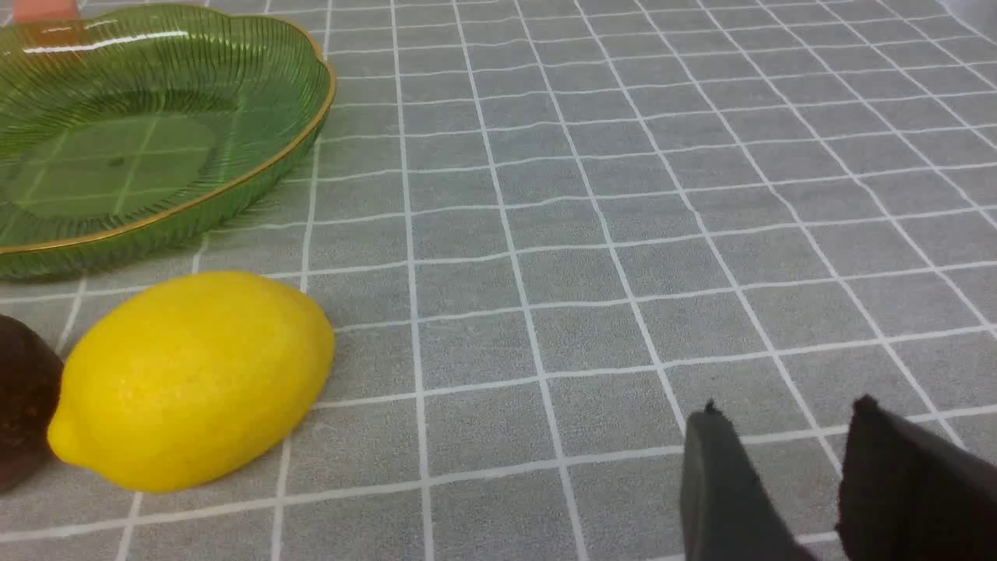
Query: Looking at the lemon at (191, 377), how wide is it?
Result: 6.6 centimeters
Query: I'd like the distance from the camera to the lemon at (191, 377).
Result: 21.3 centimeters
